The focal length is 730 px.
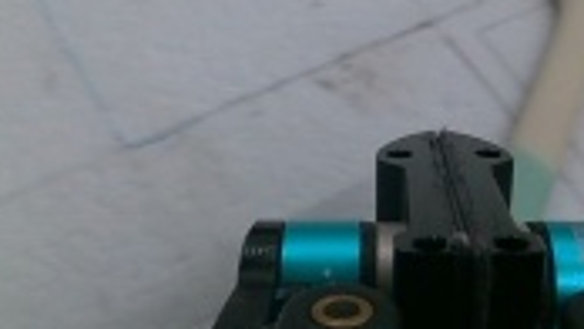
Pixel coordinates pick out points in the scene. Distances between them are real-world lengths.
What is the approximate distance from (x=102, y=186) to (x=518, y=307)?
0.247ft

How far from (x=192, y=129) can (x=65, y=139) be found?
2.1cm

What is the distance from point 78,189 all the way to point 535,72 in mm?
86

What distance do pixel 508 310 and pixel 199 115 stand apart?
0.075m

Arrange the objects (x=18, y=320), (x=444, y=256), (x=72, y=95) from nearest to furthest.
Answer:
(x=444, y=256) → (x=18, y=320) → (x=72, y=95)

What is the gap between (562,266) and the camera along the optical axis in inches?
2.86

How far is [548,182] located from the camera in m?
0.123

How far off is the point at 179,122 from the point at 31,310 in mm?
39

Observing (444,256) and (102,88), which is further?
(102,88)

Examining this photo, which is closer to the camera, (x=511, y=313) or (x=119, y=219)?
(x=511, y=313)

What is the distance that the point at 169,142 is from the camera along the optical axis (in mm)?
127

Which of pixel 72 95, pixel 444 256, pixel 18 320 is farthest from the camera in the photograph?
pixel 72 95

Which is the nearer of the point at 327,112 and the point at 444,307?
the point at 444,307

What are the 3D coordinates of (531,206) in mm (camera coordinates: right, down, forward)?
(39, 7, 114)

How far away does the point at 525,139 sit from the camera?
0.421 feet

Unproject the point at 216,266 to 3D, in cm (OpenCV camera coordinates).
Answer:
(-1.2, 1.6, 11.6)

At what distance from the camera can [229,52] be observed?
0.138 metres

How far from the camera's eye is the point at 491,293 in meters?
0.069

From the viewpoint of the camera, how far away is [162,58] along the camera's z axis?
136 mm

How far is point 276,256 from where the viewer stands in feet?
0.250

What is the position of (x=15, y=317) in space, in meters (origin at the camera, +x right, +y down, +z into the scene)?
(-0.040, 0.022, 0.110)

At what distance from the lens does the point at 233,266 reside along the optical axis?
116 millimetres
